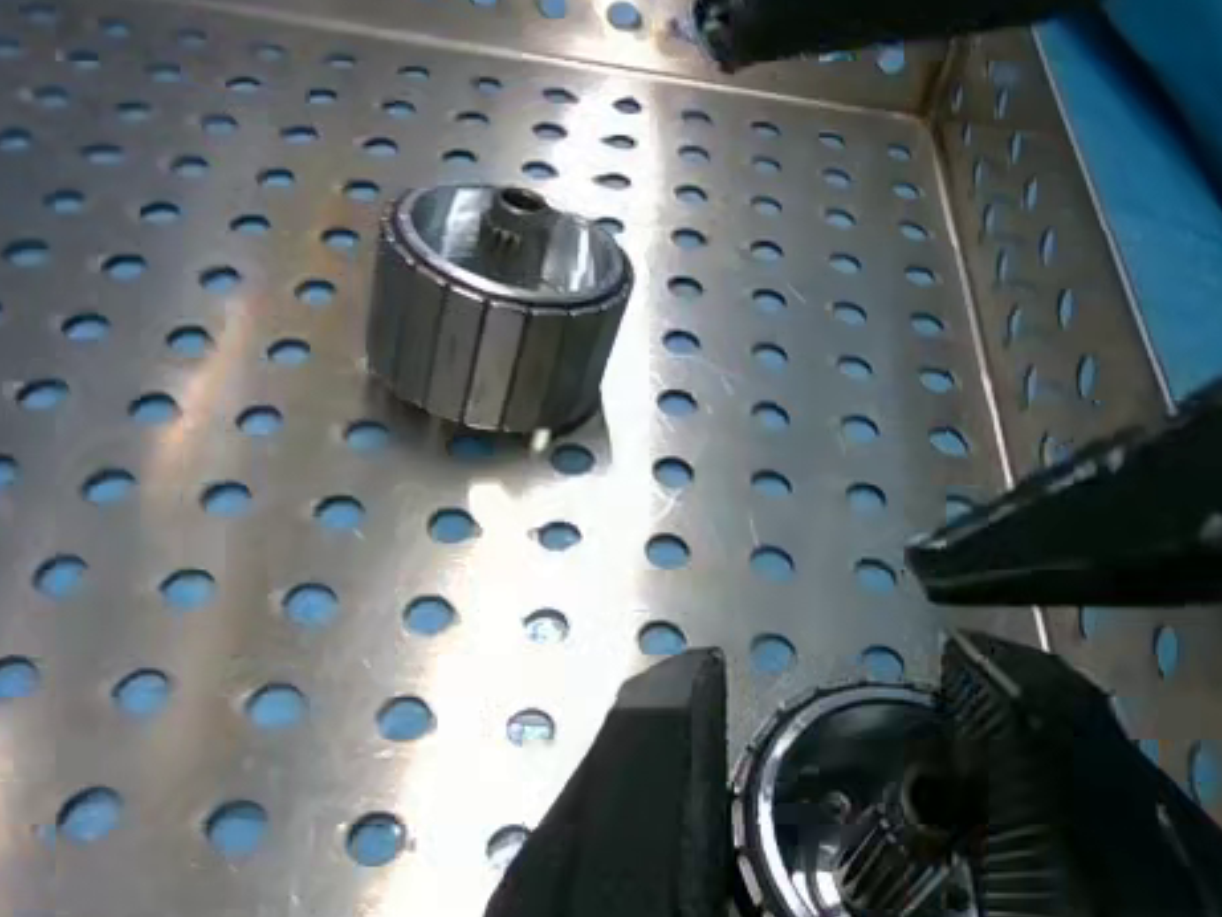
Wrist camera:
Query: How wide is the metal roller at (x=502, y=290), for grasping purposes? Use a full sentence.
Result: In reality, the metal roller at (x=502, y=290) is 3.7 cm wide.
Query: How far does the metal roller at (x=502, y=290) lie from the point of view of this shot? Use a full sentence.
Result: The metal roller at (x=502, y=290) has a depth from the camera of 15.0 cm.
